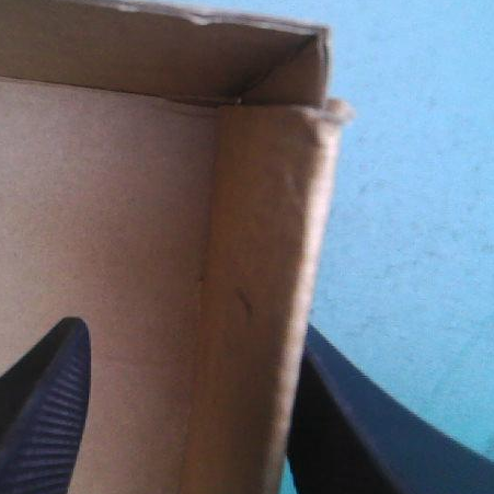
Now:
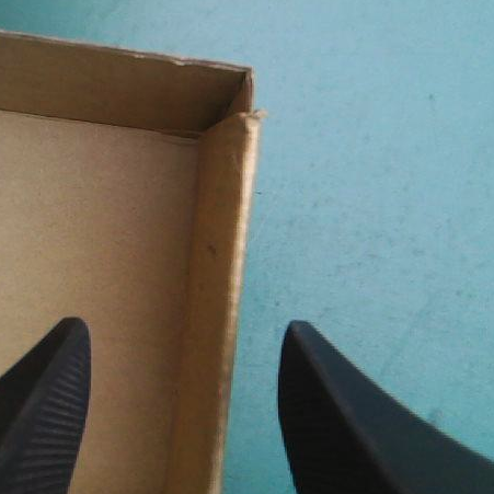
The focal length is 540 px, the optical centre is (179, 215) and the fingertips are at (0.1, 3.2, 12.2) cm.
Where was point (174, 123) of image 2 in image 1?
[186, 89]
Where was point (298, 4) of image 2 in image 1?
out of view
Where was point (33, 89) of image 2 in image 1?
out of view
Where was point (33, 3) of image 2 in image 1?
out of view
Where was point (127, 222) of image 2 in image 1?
[125, 217]
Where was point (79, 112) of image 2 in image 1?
[55, 73]
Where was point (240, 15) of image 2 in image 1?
out of view
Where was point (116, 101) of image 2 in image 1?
[106, 62]
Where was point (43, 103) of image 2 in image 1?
[6, 62]
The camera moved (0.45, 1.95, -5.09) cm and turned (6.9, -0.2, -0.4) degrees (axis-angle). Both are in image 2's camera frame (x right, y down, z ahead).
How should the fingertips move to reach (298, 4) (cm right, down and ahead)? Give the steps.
Match in image 1: out of view, so can't triangulate
Estimated depth ≈ 24.1 cm
Right of the camera = (x − centre x) × depth ÷ focal length = (298 − 179) × 24.1 ÷ 540 = 5.3 cm
Down from the camera = (y − centre y) × depth ÷ focal length = (4 − 215) × 24.1 ÷ 540 = -9.4 cm
Offset = (right, down, depth) − fingertips = (5.3, -9.4, 24.1) − (0.1, 3.2, 12.2) = (5.2, -12.6, 11.9) cm
Between the fingers? no
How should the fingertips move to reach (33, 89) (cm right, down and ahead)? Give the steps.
Match in image 1: out of view, so can't triangulate
Estimated depth ≈ 19.0 cm
Right of the camera = (x − centre x) × depth ÷ focal length = (33 − 179) × 19.0 ÷ 540 = -5.1 cm
Down from the camera = (y − centre y) × depth ÷ focal length = (89 − 215) × 19.0 ÷ 540 = -4.4 cm
Offset = (right, down, depth) − fingertips = (-5.1, -4.4, 19.0) − (0.1, 3.2, 12.2) = (-5.2, -7.6, 6.8) cm
Between the fingers? no
